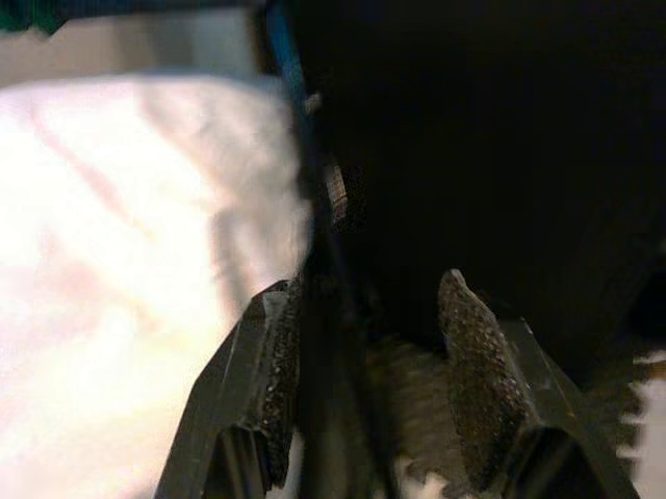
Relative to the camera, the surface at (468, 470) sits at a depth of 3.4 in.
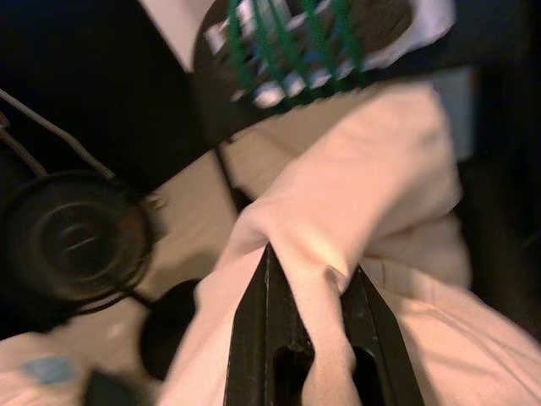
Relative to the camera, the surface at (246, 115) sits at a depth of 20.3 in.
